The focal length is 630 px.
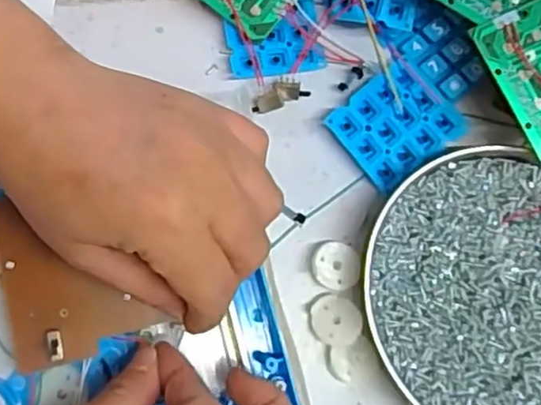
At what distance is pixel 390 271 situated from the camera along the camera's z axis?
33.9 cm

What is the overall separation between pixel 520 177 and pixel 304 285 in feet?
0.39

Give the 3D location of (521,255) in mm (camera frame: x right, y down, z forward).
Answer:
(118, 22, 349)

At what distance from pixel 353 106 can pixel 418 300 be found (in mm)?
99

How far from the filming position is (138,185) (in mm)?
215

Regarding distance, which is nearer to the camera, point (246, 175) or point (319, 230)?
point (246, 175)

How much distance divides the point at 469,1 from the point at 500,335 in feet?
0.52

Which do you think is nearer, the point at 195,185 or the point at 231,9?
the point at 195,185

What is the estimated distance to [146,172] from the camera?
0.22 metres

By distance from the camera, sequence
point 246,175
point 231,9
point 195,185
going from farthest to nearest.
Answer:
1. point 231,9
2. point 246,175
3. point 195,185

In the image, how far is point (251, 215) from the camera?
0.26 metres

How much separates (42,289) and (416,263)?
7.17 inches

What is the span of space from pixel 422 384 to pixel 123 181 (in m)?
0.18

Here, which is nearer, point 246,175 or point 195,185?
point 195,185

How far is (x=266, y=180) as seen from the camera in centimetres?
26.8

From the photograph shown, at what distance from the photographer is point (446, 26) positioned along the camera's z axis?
0.35 metres

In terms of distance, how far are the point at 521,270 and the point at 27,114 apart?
251 millimetres

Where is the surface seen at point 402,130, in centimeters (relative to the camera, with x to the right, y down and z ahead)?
(6.6, -4.0, 35.0)

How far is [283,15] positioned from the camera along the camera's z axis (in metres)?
0.34

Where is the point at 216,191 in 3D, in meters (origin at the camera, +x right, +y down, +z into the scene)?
(-0.021, -0.005, 0.236)

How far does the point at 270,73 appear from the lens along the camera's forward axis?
1.130 ft

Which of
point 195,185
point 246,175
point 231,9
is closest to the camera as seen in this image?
point 195,185

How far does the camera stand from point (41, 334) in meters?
0.27
